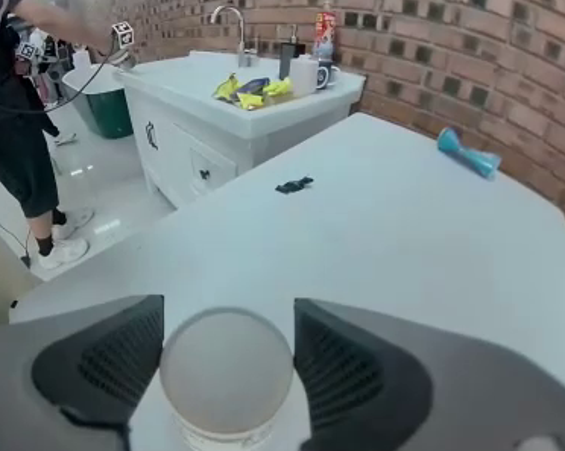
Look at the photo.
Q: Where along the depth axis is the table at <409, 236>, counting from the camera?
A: Roughly 11.7 inches.
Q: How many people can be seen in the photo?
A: There is one person, partly in view.
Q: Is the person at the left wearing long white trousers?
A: No, dark shorts.
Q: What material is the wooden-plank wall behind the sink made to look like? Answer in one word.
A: Brick
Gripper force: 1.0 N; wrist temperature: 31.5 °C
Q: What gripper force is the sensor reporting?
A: 1.0 N
